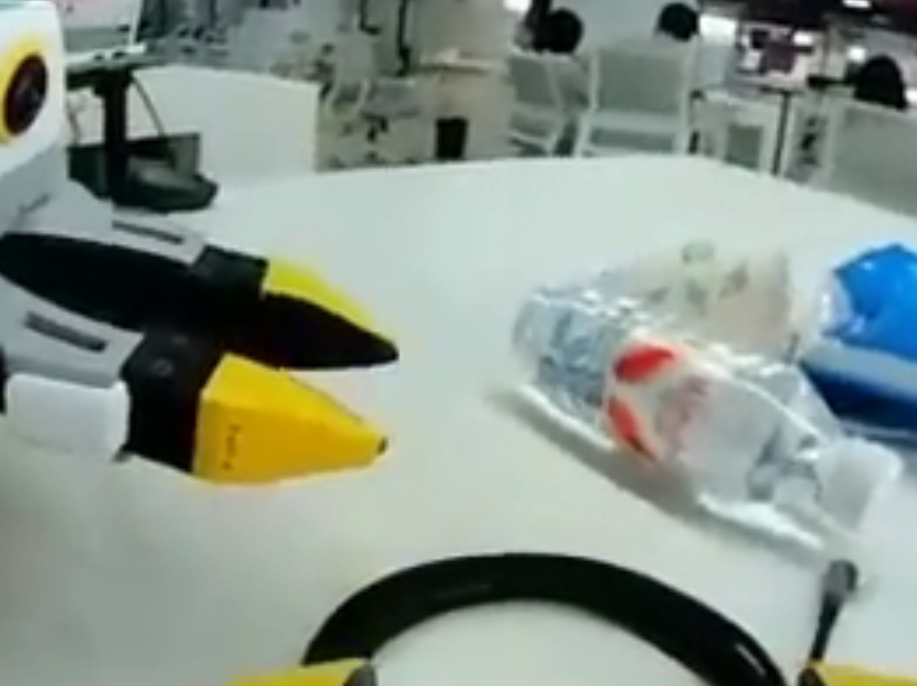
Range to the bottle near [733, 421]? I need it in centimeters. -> 26.9 cm
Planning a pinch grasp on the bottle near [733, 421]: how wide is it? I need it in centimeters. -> 5.3 cm
